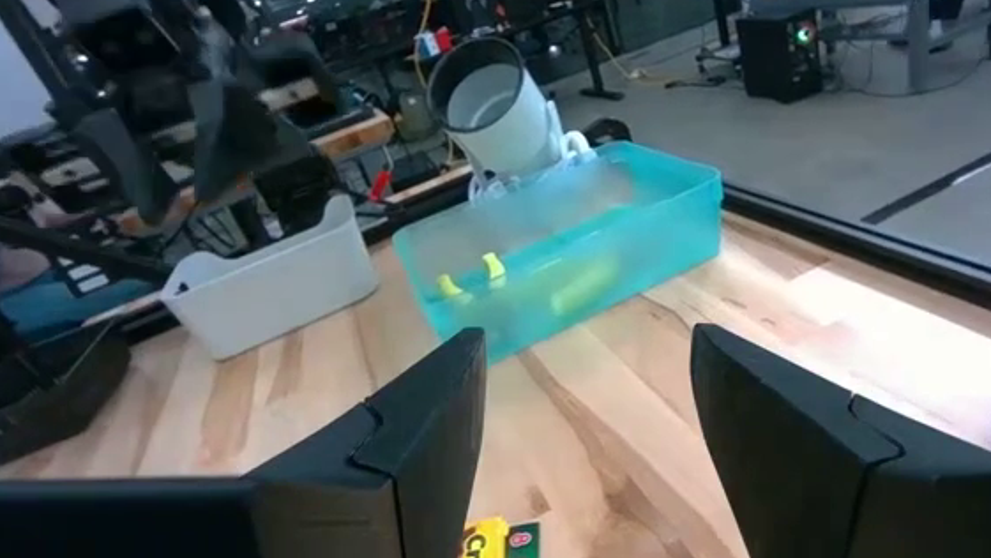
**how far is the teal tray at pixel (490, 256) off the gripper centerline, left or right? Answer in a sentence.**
In the left-right direction, the teal tray is displaced from the claw by 6.2 centimeters left.

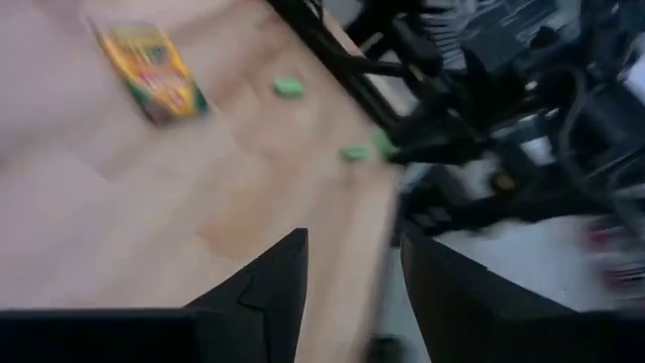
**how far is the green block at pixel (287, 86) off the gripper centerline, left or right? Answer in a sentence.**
In the left-right direction, the green block at pixel (287, 86) is displaced from the claw by 6.7 centimeters left.

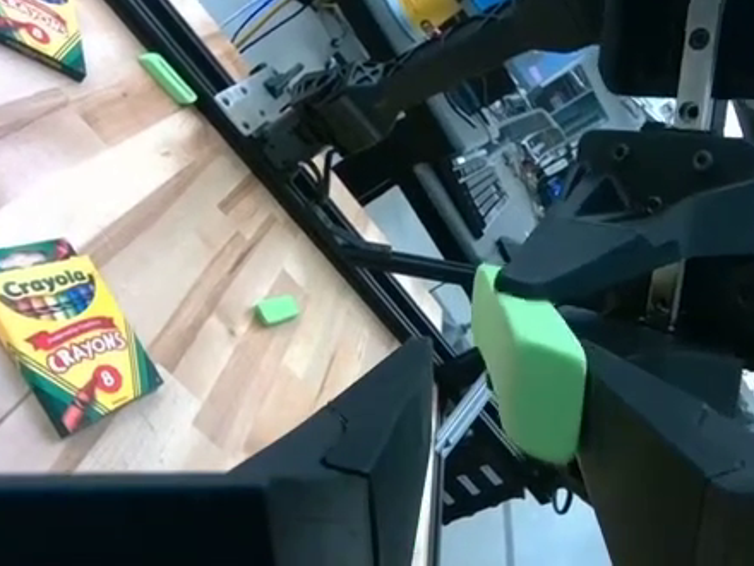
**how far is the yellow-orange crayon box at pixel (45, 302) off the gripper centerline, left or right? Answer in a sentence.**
In the left-right direction, the yellow-orange crayon box at pixel (45, 302) is displaced from the claw by 24.3 centimeters left.

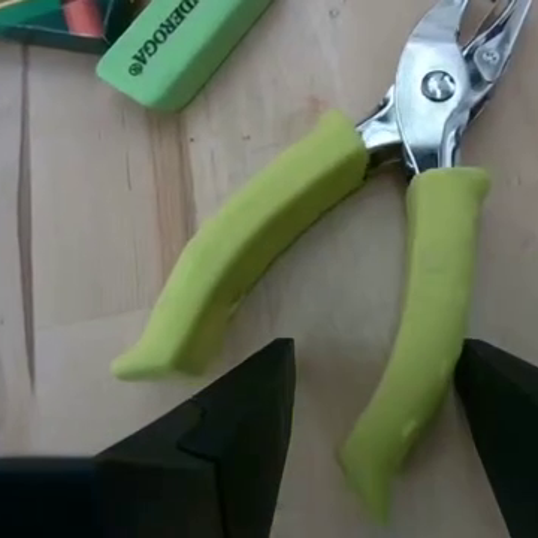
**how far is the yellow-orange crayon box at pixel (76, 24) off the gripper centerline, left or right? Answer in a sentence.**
In the left-right direction, the yellow-orange crayon box is displaced from the claw by 7.7 centimeters left.

